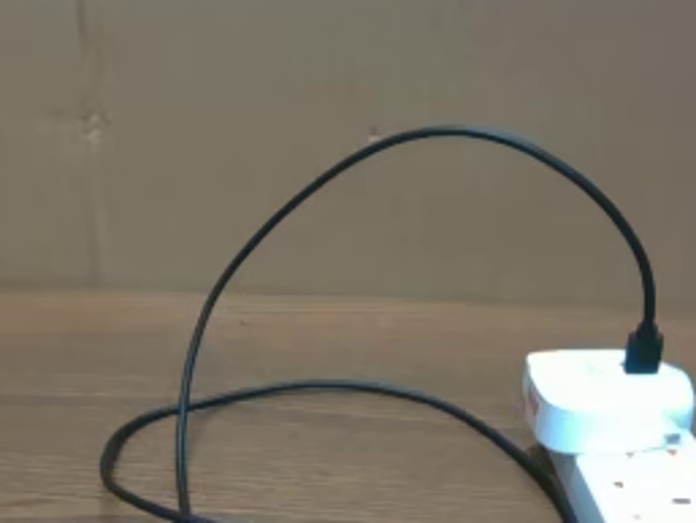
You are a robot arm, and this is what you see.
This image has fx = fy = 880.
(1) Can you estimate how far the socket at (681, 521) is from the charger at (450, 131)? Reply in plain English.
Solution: A straight line from the charger at (450, 131) to the socket at (681, 521) would be 10.0 inches long.
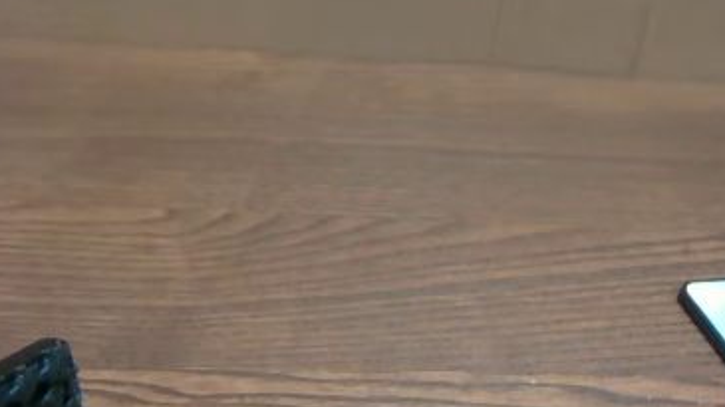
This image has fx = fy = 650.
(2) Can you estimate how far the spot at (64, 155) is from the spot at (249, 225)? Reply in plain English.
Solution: A straight line from the spot at (249, 225) to the spot at (64, 155) would be 5.9 inches long.
